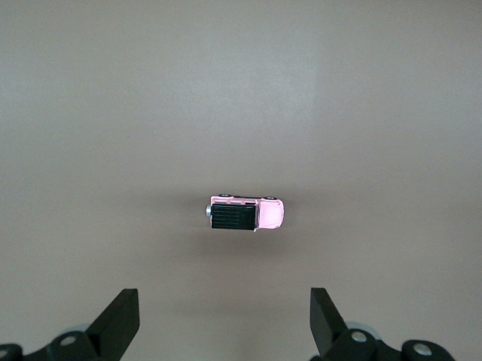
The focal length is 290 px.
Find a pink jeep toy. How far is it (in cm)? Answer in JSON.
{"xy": [231, 212], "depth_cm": 46.7}
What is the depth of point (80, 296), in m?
0.552
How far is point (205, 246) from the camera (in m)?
0.534
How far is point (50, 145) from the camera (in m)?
0.503
